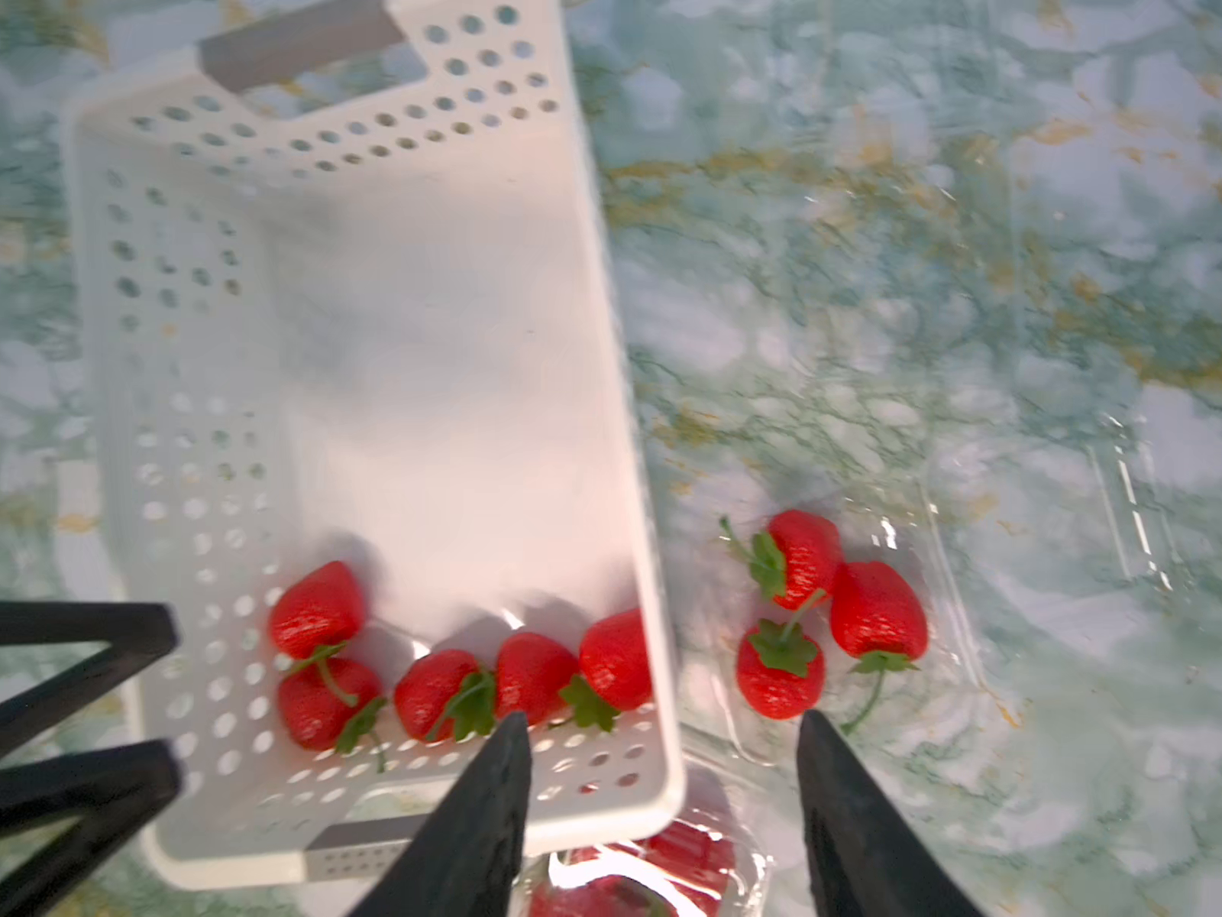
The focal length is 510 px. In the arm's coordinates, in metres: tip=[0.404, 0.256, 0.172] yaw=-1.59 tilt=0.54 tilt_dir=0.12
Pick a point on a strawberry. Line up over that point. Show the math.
Strawberry: pixel (318, 616)
Going straight down, the gripper lands at: (667, 627)
Error right in the picture ~ -0.177 m
Error up in the picture ~ -0.015 m (measured in the arm's xy plane; from this camera angle, the point appears above the landing spot)
Picture right, in the arm's axes = (cos(yaw), sin(yaw)) = (cos(-1.59), sin(-1.59)) = (-0.019, -1.000)
Picture up, in the arm's axes = (-sin(yaw), cos(yaw)) = (1.000, -0.019)
Move = error right * picture right + error up * picture up = -0.177 * (-0.019, -1.000) + (-0.015) * (1.000, -0.019) = (-0.012, 0.177) m
Target = tip + move = (0.404, 0.256) + (-0.012, 0.177) = (0.392, 0.433) m
Length of the move = sqrt((-0.012)**2 + 0.177**2) = 0.177 m
Lined up before moving (within 0.02 m)? 0.177 >= 0.02, so no
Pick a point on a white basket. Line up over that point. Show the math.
White basket: pixel (363, 390)
Going straight down, the gripper lands at: (667, 627)
Error right in the picture ~ -0.167 m
Error up in the picture ~ 0.093 m
Picture right, in the arm's axes = (cos(yaw), sin(yaw)) = (cos(-1.59), sin(-1.59)) = (-0.019, -1.000)
Picture up, in the arm's axes = (-sin(yaw), cos(yaw)) = (1.000, -0.019)
Move = error right * picture right + error up * picture up = -0.167 * (-0.019, -1.000) + 0.093 * (1.000, -0.019) = (0.096, 0.165) m
Target = tip + move = (0.404, 0.256) + (0.096, 0.165) = (0.500, 0.421) m
Length of the move = sqrt(0.096**2 + 0.165**2) = 0.191 m
Lined up before moving (within 0.02 m)? 0.191 >= 0.02, so no
